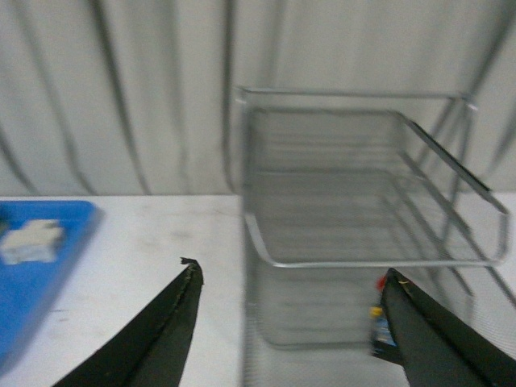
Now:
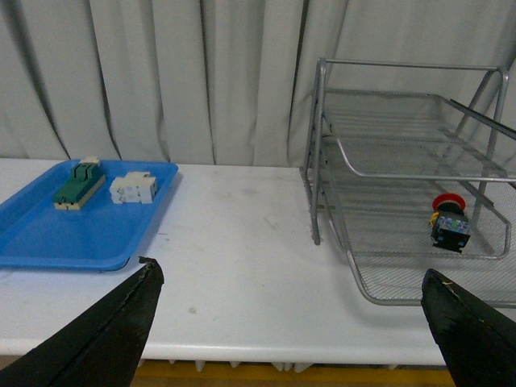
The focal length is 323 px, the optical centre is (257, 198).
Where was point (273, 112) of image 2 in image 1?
[203, 140]
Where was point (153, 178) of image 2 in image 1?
[56, 230]
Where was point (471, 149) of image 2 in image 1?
[434, 190]
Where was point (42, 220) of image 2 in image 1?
out of view
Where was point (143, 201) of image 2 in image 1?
[45, 259]
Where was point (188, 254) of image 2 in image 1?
[83, 342]
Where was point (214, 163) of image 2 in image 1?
[146, 193]
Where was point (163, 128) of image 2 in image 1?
[75, 160]
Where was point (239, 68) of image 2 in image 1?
[156, 88]
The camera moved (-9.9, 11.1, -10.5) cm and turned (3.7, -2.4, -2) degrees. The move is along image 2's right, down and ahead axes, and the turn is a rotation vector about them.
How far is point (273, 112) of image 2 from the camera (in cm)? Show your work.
In image 1: (203, 140)
Lens distortion: small
Without the rotation = (203, 140) rotated by (-3.7, 2.4, 2) degrees = (219, 160)
Disparity in x = 219 - 273 = -54 px
Pixels from centre = 219 - 257 = -38 px
Depth = (focal length * move right - pixels from centre * move ahead) / disparity = (323 * (-9.9) - (-38) * (-10.5)) / (-54) = (-3197.7 - 399) / (-54) = -3596.7 / (-54) = 66.6 cm
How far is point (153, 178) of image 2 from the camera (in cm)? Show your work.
In image 1: (56, 230)
Lens distortion: small
Without the rotation = (56, 230) rotated by (-3.7, 2.4, 2) degrees = (72, 243)
Disparity in x = 72 - 153 = -81 px
Pixels from centre = 72 - 257 = -185 px
Depth = (focal length * move right - pixels from centre * move ahead) / disparity = (323 * (-9.9) - (-185) * (-10.5)) / (-81) = (-3197.7 - 1942.5) / (-81) = -5140.2 / (-81) = 63.5 cm
